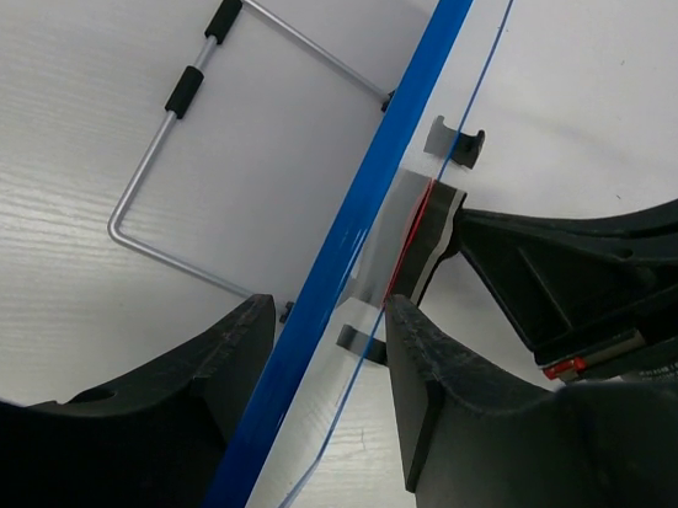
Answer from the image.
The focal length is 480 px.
Where along the depth axis is the spot at column 311, row 217, counting from the camera? Answer: Its depth is about 0.28 meters.
quick q: the spot at column 107, row 315 under 0.2 meters from the cam? Write 1 for yes and 0 for no. Answer: 0
distance from camera to the spot at column 15, row 203? Answer: I'd estimate 0.22 meters.
Tell me how far into the scene the spot at column 257, row 238 sits, measured from the camera. Answer: I'd say 0.27 meters.
